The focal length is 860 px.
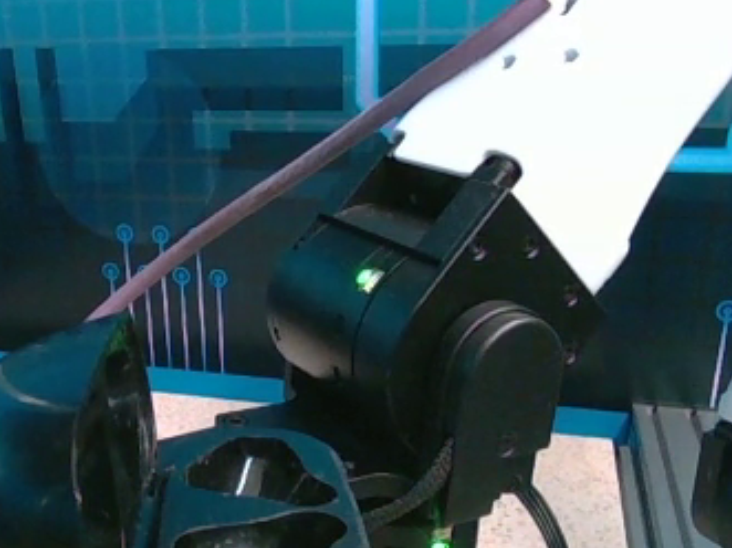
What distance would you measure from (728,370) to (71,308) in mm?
593

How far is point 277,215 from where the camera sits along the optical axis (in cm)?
76.2

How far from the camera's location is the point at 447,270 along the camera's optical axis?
21.3cm

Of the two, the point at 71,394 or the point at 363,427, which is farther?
the point at 363,427

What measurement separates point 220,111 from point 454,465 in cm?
57.8

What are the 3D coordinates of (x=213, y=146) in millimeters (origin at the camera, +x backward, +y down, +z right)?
(-753, -111, -135)

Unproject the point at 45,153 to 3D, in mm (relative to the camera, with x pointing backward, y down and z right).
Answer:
(-784, -114, -301)

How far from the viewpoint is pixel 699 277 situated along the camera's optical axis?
0.71 m

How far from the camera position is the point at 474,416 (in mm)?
213

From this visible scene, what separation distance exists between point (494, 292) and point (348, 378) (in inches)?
1.73

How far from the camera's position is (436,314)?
0.704 ft

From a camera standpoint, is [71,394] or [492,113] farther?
[492,113]

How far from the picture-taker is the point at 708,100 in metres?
0.26

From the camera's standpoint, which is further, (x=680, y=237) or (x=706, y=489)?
(x=680, y=237)

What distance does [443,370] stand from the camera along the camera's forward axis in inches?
8.44

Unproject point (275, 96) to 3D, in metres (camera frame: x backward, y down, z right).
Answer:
(-0.729, -0.149, -0.078)

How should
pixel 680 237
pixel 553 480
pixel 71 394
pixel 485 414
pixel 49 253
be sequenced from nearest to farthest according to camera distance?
pixel 71 394 < pixel 485 414 < pixel 553 480 < pixel 680 237 < pixel 49 253

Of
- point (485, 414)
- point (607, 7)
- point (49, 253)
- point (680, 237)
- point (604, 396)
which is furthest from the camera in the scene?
point (49, 253)

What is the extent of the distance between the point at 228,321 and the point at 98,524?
0.75 meters

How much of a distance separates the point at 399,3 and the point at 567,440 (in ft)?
1.20

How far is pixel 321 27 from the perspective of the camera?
0.71 metres

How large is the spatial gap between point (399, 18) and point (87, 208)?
33.4 centimetres

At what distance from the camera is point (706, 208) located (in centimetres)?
69.5
